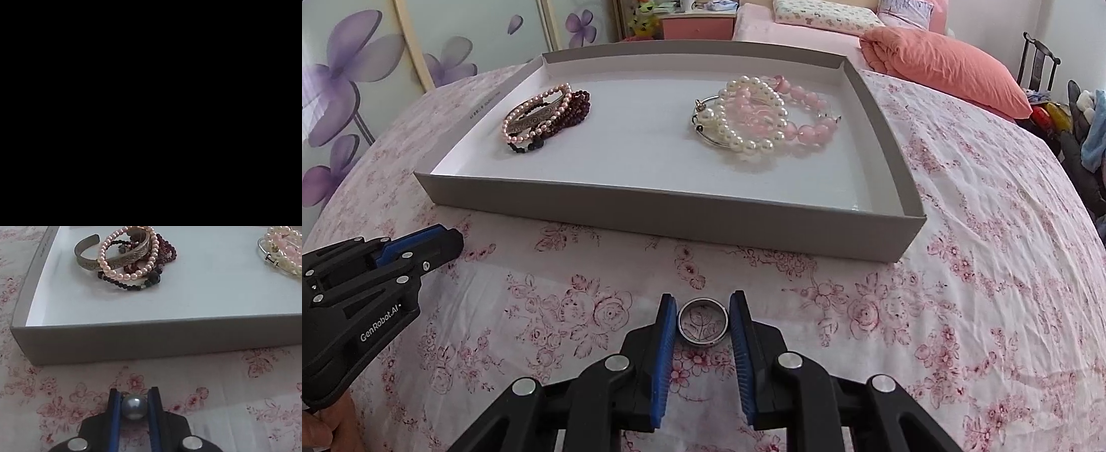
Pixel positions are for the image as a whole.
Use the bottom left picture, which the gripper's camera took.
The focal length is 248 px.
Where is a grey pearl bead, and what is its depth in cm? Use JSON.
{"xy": [134, 408], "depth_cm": 11.8}
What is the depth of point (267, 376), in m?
0.13
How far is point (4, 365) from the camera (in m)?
0.14
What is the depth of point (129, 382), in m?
0.14
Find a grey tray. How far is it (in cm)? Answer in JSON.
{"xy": [208, 334], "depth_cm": 12.6}
